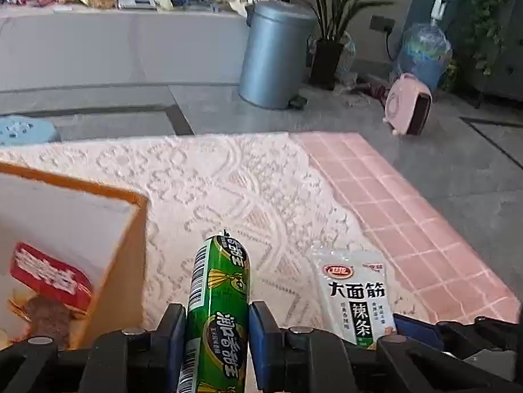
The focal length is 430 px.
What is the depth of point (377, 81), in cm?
202.9
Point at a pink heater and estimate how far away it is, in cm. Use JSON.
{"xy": [408, 101], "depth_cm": 157.1}
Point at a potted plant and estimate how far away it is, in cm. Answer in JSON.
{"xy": [335, 7], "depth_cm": 173.2}
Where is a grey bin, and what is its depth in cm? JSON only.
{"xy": [281, 28], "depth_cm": 144.7}
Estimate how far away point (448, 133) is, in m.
1.81
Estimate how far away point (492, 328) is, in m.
0.22
